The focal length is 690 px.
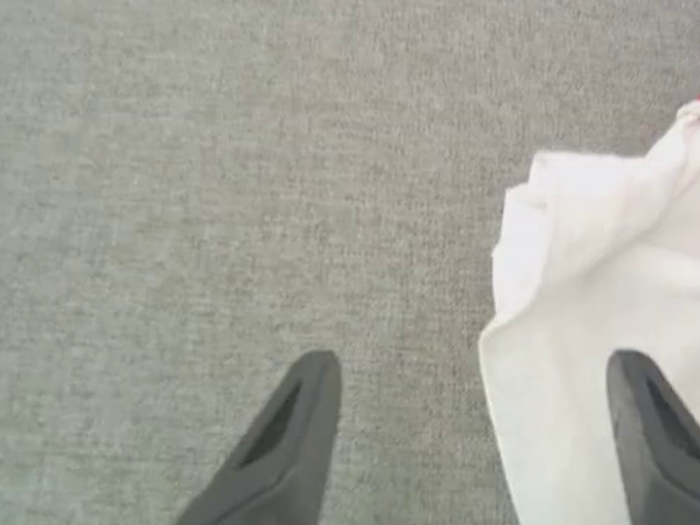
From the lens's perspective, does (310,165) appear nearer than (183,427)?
No

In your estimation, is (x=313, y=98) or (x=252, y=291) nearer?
(x=252, y=291)

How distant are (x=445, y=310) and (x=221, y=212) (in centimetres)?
5.4

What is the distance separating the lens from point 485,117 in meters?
0.172

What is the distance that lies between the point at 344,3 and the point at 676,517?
0.531 ft

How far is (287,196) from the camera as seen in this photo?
0.164 metres

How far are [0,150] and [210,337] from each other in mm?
69

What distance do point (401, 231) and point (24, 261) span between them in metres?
0.078

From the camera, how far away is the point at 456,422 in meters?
0.137

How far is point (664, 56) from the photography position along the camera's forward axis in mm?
181

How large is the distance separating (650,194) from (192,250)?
0.098 meters

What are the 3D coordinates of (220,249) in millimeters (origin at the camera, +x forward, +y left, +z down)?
(158, 27, -3)

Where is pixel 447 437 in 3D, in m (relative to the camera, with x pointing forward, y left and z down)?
(0.136, -0.019, 0.035)

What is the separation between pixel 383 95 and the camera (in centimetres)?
17.7

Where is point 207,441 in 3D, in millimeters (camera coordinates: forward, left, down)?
(140, 27, 35)

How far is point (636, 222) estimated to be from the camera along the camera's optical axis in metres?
0.136

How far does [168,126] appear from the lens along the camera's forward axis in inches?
6.90

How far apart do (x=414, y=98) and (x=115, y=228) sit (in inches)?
2.95

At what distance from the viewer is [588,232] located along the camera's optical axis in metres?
0.133

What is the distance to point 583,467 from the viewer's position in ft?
0.419

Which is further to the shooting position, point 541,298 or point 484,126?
point 484,126
